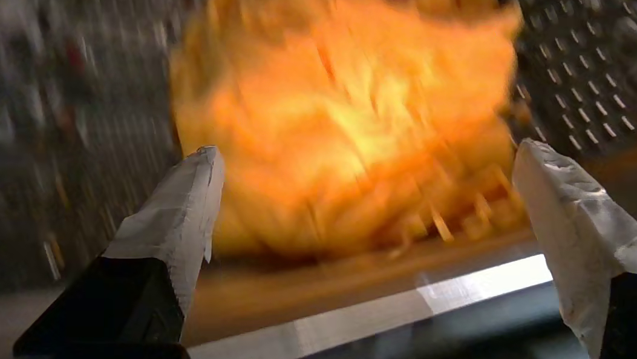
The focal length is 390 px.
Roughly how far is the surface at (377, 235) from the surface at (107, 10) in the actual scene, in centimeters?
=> 23.4
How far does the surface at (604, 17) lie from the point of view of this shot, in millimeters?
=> 243
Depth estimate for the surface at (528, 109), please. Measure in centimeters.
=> 26.3
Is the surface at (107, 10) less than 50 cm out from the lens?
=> yes
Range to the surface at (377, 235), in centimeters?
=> 22.1
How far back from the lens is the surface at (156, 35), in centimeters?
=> 27.4
